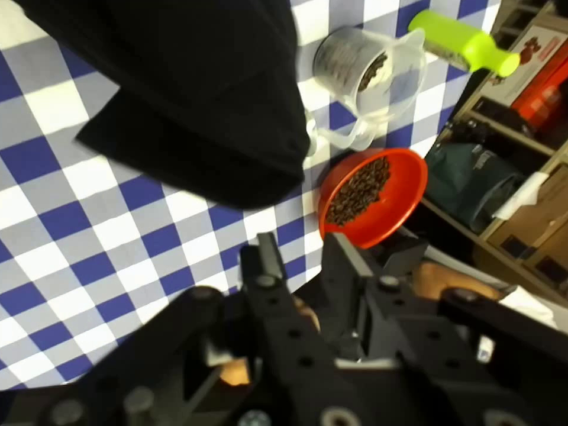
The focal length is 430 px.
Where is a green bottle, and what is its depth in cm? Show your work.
Location: (457, 38)
Edges: (409, 24), (516, 67)
Size in the image = sqrt((516 - 409)^2 + (67 - 24)^2) = 115 px
Actual size: about 13.4 cm
Distance from the camera = focal length * actual size / size in the image = 430 * 13.4 / 115 = 50.1 cm
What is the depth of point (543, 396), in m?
0.101
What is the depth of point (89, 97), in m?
0.427
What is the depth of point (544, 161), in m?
1.506
